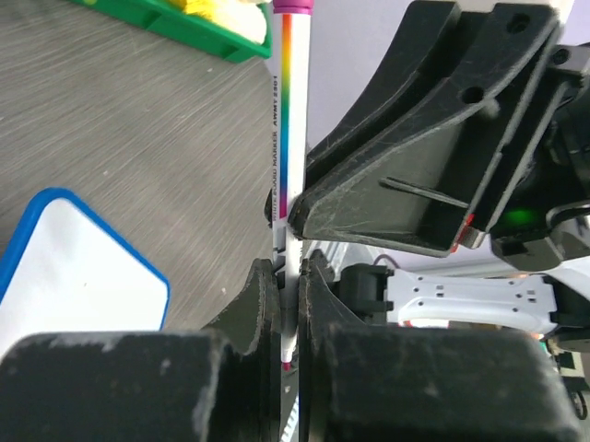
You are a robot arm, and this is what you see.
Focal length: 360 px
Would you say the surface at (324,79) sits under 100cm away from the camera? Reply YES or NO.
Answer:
YES
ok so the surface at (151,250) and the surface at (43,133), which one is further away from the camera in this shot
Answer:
The more distant is the surface at (151,250).
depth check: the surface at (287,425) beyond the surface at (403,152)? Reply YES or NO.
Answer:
YES
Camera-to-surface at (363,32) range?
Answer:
About 57cm.
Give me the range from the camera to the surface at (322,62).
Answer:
Roughly 62cm from the viewpoint.
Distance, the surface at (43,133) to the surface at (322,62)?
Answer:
Roughly 45cm.
